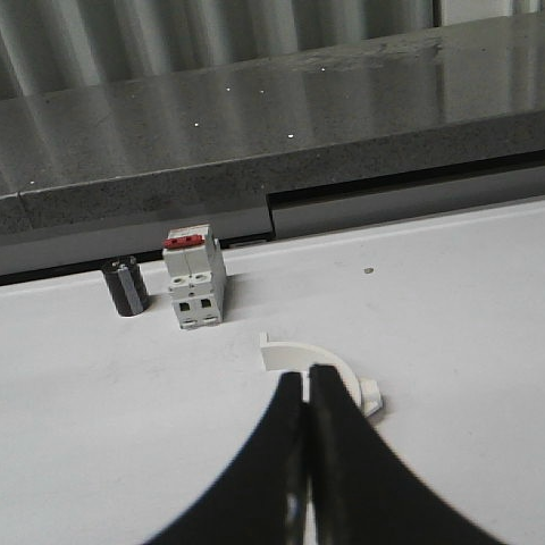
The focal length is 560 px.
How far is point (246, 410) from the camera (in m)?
0.370
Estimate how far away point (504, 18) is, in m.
1.020
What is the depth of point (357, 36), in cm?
105.0
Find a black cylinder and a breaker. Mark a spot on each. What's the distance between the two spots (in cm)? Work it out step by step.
Black cylinder: at (120, 271), depth ≈ 47.5 cm
Breaker: at (191, 250), depth ≈ 44.6 cm
Offset across the image ≈ 6.7 cm
Depth offset = 47.5 - 44.6 = 2.9 cm
Distance = sqrt(offset across the image^2 + depth offset^2) = sqrt(6.7^2 + 2.9^2) = 7.3 cm
